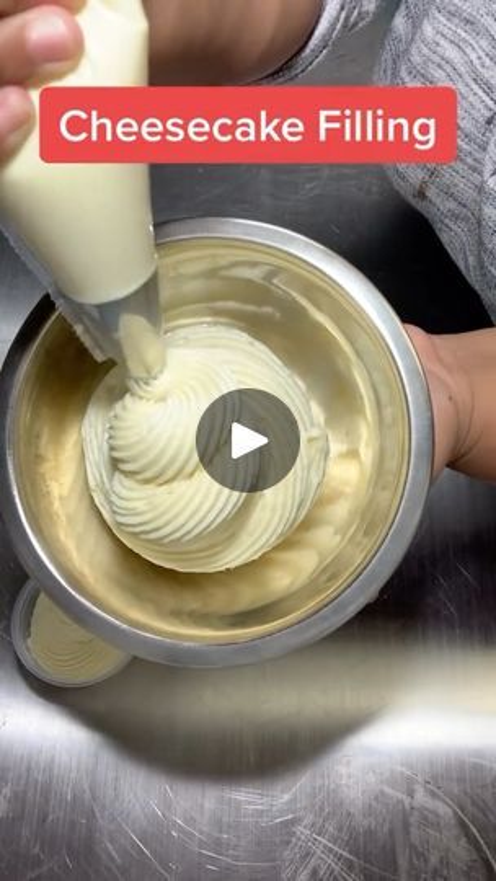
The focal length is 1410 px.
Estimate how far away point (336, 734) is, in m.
0.814
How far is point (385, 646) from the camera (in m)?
0.832
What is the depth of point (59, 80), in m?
0.494
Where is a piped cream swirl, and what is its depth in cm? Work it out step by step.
Location: (168, 459)
Edge pixels: (185, 570), (208, 325)
Size in the image = sqrt((208 - 185)^2 + (570 - 325)^2) = 246 px
Actual size: about 11.0 cm
Distance = focal length * actual size / size in the image = 1410 * 11.0 / 246 = 63.0 cm
